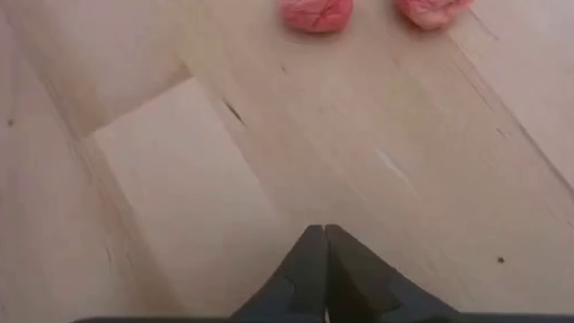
[request] The spot at (106,41) is how far from the spot at (118,219) in centimeters?
[reply] 6.7 cm
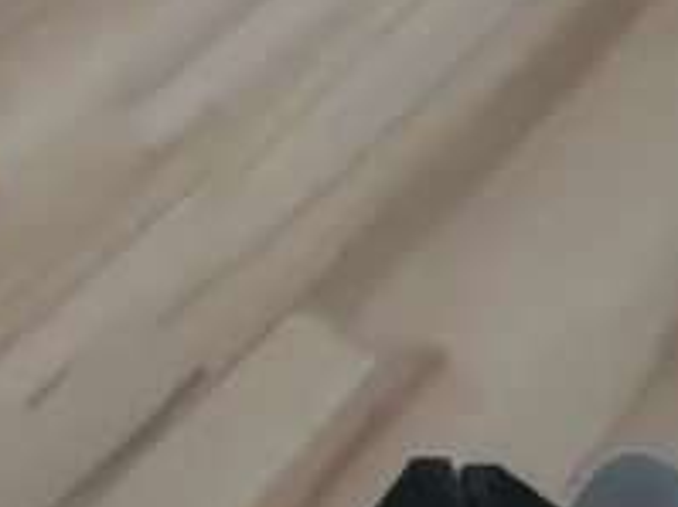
[request] The spot at (281,375) is how far from the spot at (468,338) in centimeters?
[reply] 8.5 cm
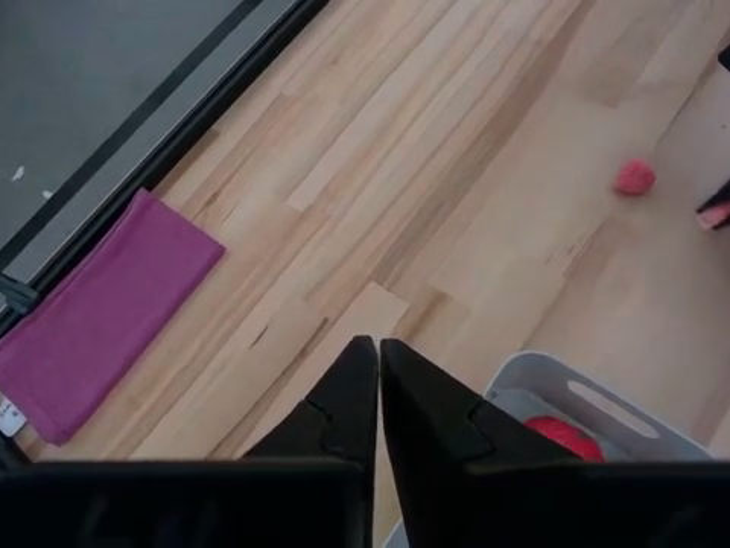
[request] The spot at (566,110) is how far from the spot at (574,395) in centimeters?
[reply] 28.2 cm
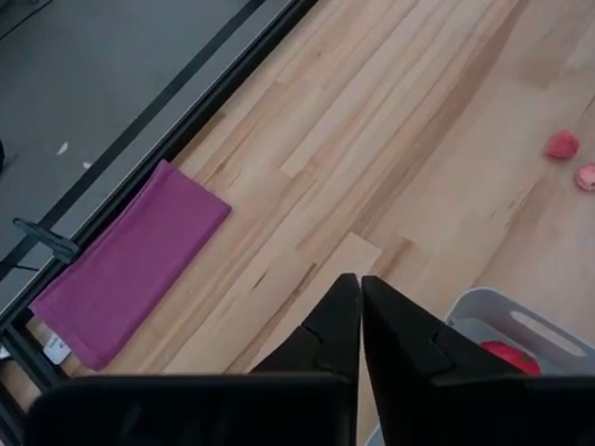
[request] The spot at (310,242) is how far from the spot at (446,208) in centimeters?
[reply] 15.2 cm
